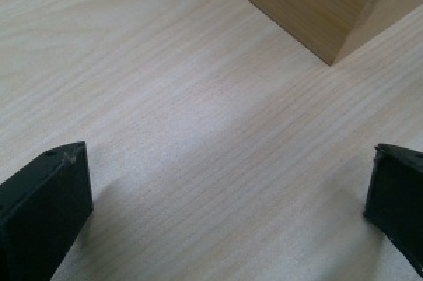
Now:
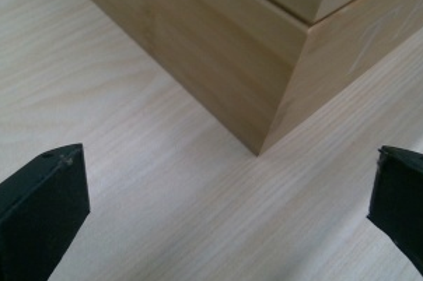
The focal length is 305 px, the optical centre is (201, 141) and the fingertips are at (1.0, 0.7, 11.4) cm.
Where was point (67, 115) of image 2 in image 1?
[104, 20]
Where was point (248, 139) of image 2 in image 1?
[320, 48]
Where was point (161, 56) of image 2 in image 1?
out of view
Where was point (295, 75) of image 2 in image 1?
out of view
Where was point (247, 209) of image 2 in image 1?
[321, 122]
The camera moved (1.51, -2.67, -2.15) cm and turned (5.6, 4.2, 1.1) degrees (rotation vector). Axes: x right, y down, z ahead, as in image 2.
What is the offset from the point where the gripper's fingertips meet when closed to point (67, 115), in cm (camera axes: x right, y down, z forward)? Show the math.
In image 1: (104, 20)
Lens distortion: small
Without the rotation = (104, 20) rotated by (-5.6, -4.2, -1.1) degrees = (80, 53)
Disparity in y = 53 - 115 = -62 px
Pixels from centre = 53 - 141 = -88 px
Depth = (focal length · move down - pixels from centre · move ahead) / disparity = (305 · (-2.67) - (-88) · (-2.15)) / (-62) = (-814.35 - 189.2) / (-62) = -1003.55 / (-62) = 16.2 cm
Right of the camera = (x - centre x) · depth / focal length = (67 - 201) · 16.2 / 305 = -7.1 cm
Down from the camera = (y - centre y) · depth / focal length = (115 - 141) · 16.2 / 305 = -1.4 cm
Offset = (right, down, depth) - fingertips = (-7.1, -1.4, 16.2) - (1.0, 0.7, 11.4) = (-8.1, -2.1, 4.8) cm
If I closed now, would that point be between the fingertips? no
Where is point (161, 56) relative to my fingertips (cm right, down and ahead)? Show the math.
In image 1: out of view, so can't triangulate
Depth by eye ≈ 17.3 cm
Right of the camera = (x - centre x) · depth / focal length = (161 - 201) · 17.3 / 305 = -2.3 cm
Down from the camera = (y - centre y) · depth / focal length = (56 - 141) · 17.3 / 305 = -4.8 cm
Offset = (right, down, depth) - fingertips = (-2.3, -4.8, 17.3) - (1.0, 0.7, 11.4) = (-3.3, -5.5, 5.9) cm
If I closed now, would that point be between the fingertips? no
